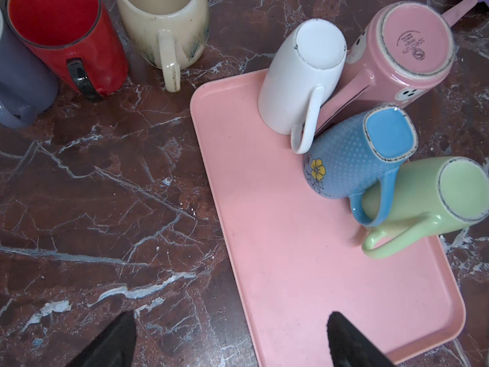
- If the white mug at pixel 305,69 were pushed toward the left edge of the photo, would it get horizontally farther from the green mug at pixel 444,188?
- yes
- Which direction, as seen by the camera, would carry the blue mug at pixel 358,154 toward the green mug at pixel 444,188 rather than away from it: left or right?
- right
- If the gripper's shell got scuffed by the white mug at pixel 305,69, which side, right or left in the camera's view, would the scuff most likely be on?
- right
